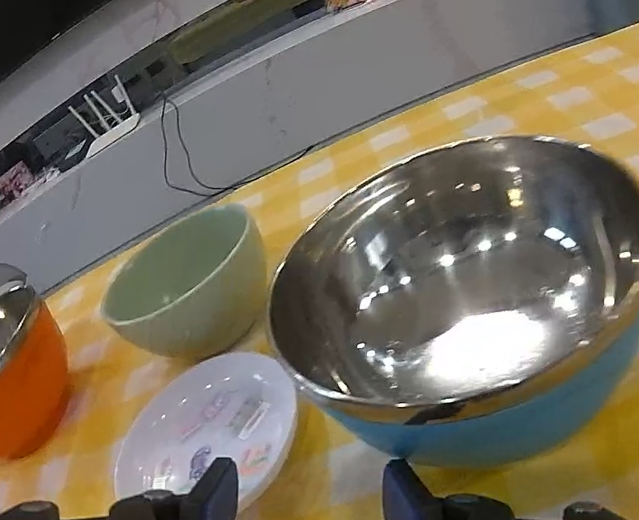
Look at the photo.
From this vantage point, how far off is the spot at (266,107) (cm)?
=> About 153.3 centimetres.
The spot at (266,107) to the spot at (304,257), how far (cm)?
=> About 140.6 centimetres.
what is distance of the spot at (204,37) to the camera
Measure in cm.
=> About 164.7 centimetres.
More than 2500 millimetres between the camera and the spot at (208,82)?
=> Nope.
